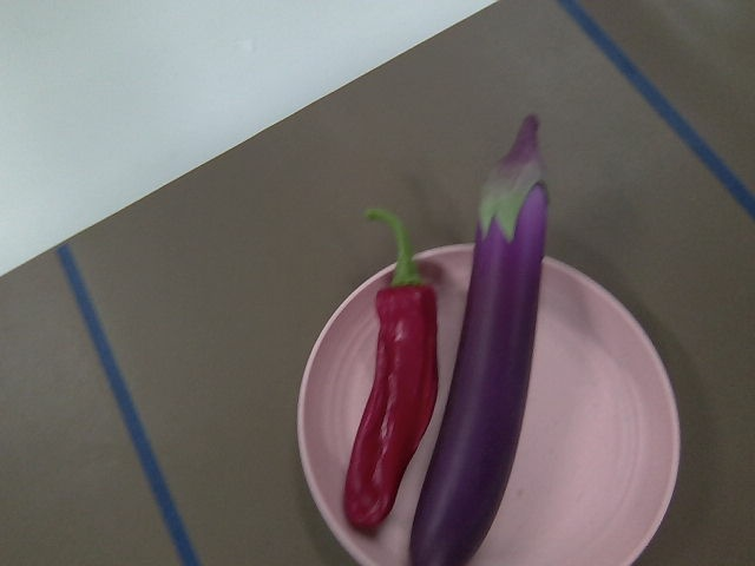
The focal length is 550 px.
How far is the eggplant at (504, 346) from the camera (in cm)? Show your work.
Physical size ≈ 3.7 cm
Edges: (460, 337), (531, 352)
Apparent size = sqrt((531 - 460)^2 + (352 - 337)^2) = 73 px
Distance = focal length * physical size / apparent size = 550 * 3.7 / 73 = 27.9 cm
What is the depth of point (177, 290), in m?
0.35
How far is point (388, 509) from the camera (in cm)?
28.7
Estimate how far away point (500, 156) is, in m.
0.35
